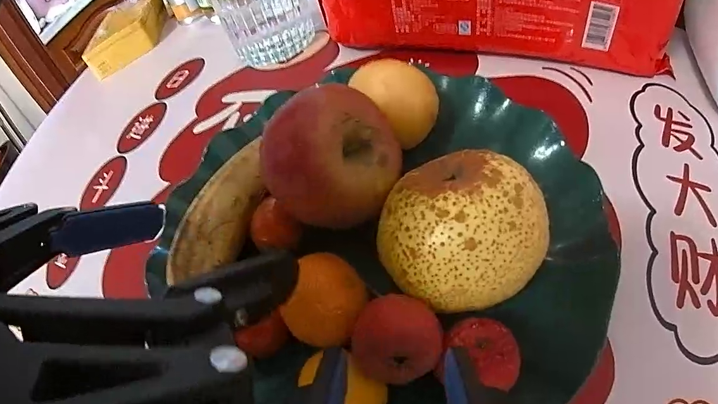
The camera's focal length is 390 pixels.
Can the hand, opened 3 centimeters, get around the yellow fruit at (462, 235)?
no
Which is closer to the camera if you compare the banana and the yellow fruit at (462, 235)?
the yellow fruit
